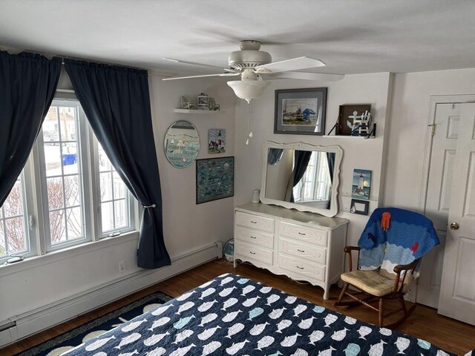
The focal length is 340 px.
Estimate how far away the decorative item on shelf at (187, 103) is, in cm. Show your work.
Endpoints: (179, 105), (194, 105)
Physical size ≈ 17.8 cm
Apparent size = 194 − 179 = 15 px
Distance from the camera = focal length × physical size / apparent size = 340 × 17.8 / 15 = 403.5 cm
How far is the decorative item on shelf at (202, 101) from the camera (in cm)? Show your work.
Endpoints: (203, 92), (203, 109)
Physical size ≈ 20.7 cm
Apparent size = 109 − 92 = 17 px
Distance from the camera = focal length × physical size / apparent size = 340 × 20.7 / 17 = 414.0 cm
